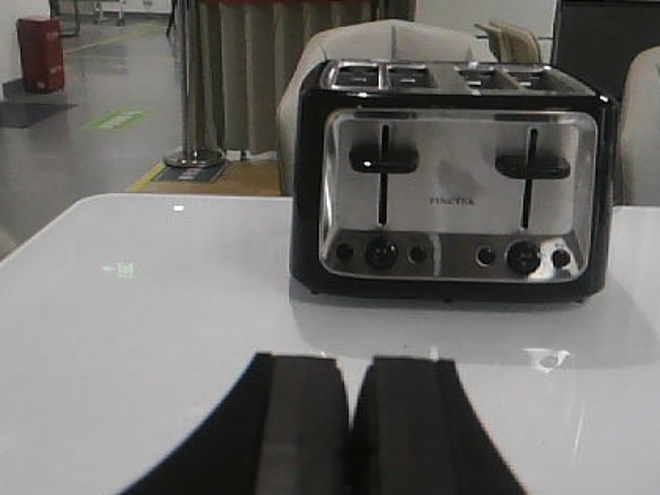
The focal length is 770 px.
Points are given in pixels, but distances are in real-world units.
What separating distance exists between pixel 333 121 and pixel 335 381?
0.504 m

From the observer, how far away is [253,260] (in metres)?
0.746

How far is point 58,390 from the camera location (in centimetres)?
51.7

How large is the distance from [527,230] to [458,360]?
13.4 cm

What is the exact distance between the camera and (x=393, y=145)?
60.3 centimetres

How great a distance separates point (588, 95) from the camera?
1.985 feet

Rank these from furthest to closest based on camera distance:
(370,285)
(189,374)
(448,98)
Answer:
(370,285) → (448,98) → (189,374)

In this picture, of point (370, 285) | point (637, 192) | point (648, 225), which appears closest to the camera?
point (370, 285)

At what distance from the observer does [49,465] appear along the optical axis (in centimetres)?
44.0

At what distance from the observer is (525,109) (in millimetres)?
594

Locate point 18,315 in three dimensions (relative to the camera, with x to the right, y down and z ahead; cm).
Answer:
(-24.8, 5.4, 62.7)

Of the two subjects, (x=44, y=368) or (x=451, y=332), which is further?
(x=451, y=332)

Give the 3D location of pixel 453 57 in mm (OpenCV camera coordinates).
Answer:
(256, -394, 1585)

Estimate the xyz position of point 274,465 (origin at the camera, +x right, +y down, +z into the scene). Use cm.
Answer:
(-0.6, 2.4, 8.7)

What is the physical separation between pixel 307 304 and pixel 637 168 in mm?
858

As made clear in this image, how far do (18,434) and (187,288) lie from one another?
235 millimetres

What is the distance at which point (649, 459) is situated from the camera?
0.445 m

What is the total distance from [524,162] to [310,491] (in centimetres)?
54.9

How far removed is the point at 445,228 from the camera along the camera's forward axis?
0.624 m

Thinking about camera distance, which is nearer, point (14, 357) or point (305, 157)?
point (14, 357)

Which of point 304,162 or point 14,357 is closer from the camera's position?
point 14,357

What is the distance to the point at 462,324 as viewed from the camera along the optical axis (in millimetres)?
615
